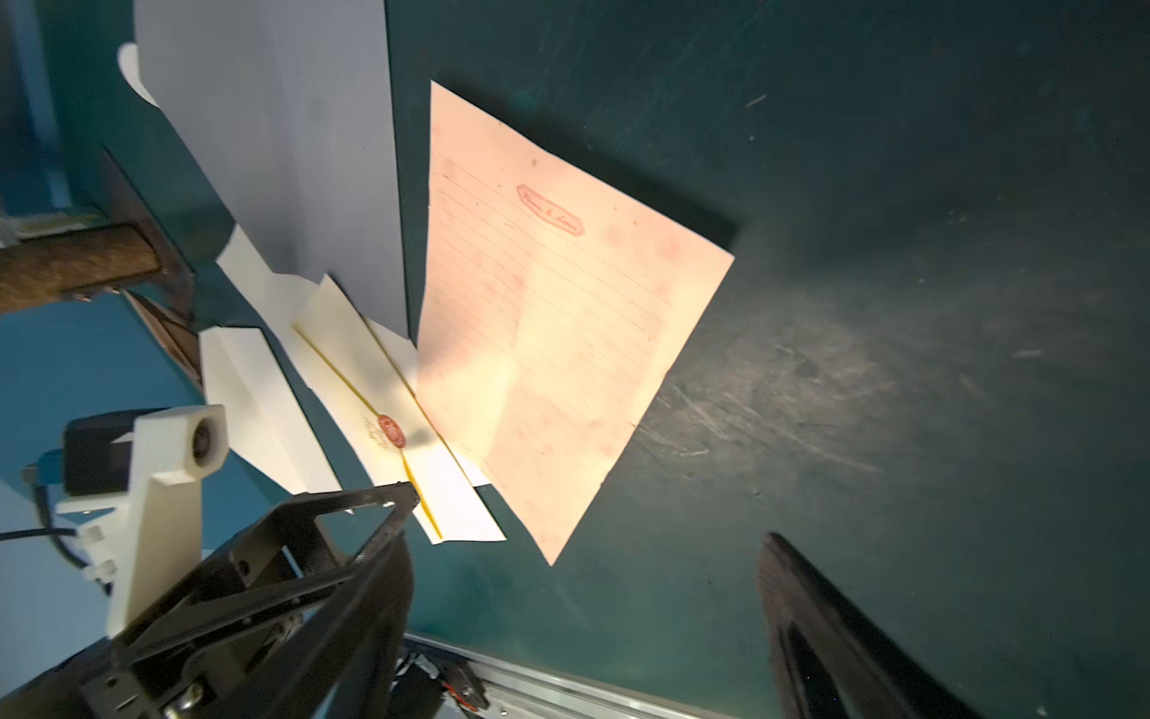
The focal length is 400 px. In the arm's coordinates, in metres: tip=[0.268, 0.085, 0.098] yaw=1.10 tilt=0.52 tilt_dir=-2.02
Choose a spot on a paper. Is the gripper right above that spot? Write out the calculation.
Paper: pixel (572, 286)
Where the gripper would land: (691, 372)
Error right in the image ~ -0.057 m
Error up in the image ~ 0.025 m
Image right, in the arm's axes = (cos(yaw), sin(yaw)) = (cos(1.10), sin(1.10)) = (0.454, 0.891)
Image up, in the arm's axes = (-sin(yaw), cos(yaw)) = (-0.891, 0.454)
Move = error right * image right + error up * image up = -0.057 * (0.454, 0.891) + 0.025 * (-0.891, 0.454) = (-0.048, -0.039) m
Target = tip + move = (0.268, 0.085) + (-0.048, -0.039) = (0.220, 0.046) m
Length of the move = sqrt((-0.048)**2 + (-0.039)**2) = 0.062 m
Lined up (within 0.02 m)? 0.062 >= 0.02, so no
